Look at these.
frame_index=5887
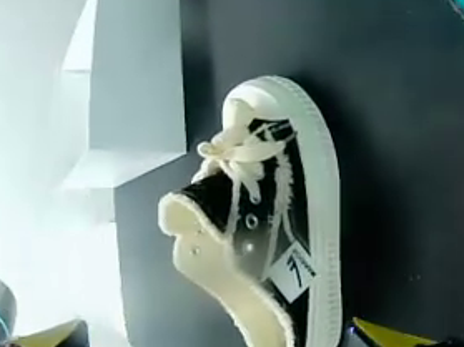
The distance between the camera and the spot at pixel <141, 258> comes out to 0.64 m.
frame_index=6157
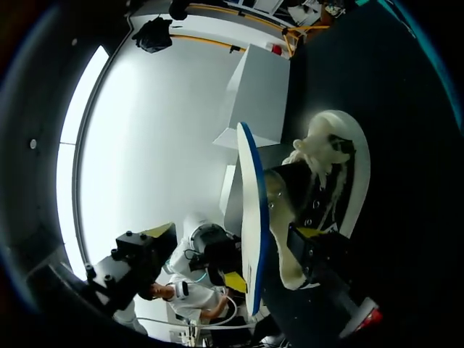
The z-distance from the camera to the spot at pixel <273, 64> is 0.35 m.
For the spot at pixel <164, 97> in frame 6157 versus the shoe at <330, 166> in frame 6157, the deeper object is the spot at pixel <164, 97> in frame 6157.
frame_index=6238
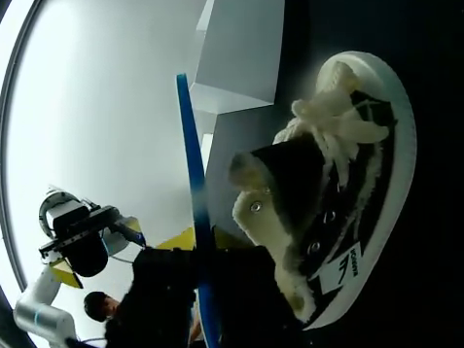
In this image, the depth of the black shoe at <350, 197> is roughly 0.11 m.
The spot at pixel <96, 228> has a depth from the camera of 0.24 m.
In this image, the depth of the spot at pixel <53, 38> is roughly 0.89 m.
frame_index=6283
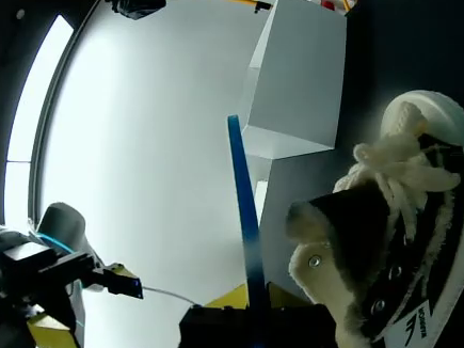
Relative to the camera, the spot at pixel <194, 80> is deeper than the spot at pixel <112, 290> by 1.33 m.
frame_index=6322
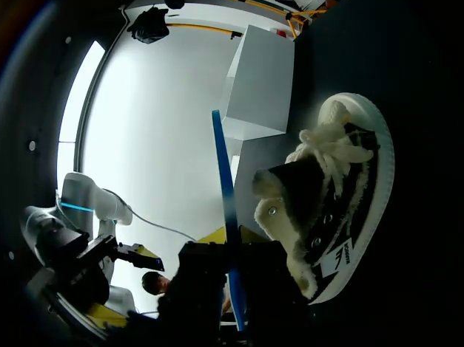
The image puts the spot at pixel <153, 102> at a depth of 1.30 m.
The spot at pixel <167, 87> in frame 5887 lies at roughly 0.49 m from the camera.
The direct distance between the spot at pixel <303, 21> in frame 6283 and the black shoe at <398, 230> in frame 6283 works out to 0.38 m.
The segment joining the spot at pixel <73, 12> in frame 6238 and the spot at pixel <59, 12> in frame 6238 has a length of 0.16 m.
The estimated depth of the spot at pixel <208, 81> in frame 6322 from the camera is 1.39 m.
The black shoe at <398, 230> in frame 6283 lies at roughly 0.08 m from the camera.
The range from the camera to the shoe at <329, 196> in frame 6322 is 0.09 m.
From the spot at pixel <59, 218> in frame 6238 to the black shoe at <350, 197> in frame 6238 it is 0.32 m.
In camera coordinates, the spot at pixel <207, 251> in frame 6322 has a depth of 0.07 m.
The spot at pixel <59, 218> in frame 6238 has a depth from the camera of 0.20 m.
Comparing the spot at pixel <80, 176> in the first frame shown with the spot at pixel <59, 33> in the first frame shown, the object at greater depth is the spot at pixel <59, 33> in the first frame shown.
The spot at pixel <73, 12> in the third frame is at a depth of 0.89 m.
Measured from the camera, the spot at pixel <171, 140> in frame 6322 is 1.40 m away.
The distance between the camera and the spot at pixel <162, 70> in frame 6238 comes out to 1.30 m.
